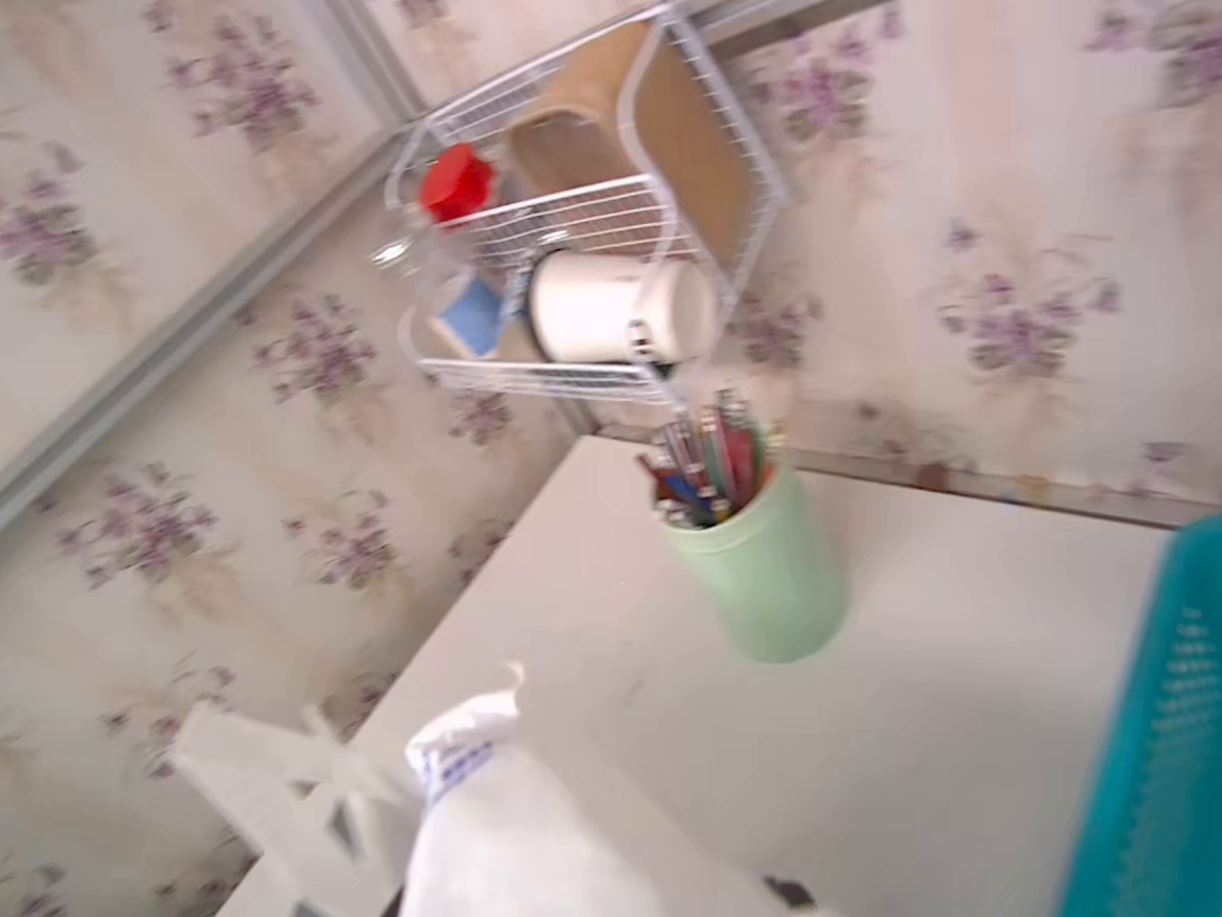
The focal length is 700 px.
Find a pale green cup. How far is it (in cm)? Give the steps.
Position in the image: (760, 560)
Opposite edges: (713, 601), (827, 540)
Size in pixels = sqrt((827 - 713)^2 + (601 - 540)^2) = 129 px
Actual size ≈ 9.4 cm
Depth = focal length * actual size / size in pixels = 700 * 9.4 / 129 = 51.0 cm
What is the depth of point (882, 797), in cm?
46.2
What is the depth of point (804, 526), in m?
0.501
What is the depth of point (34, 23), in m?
0.545
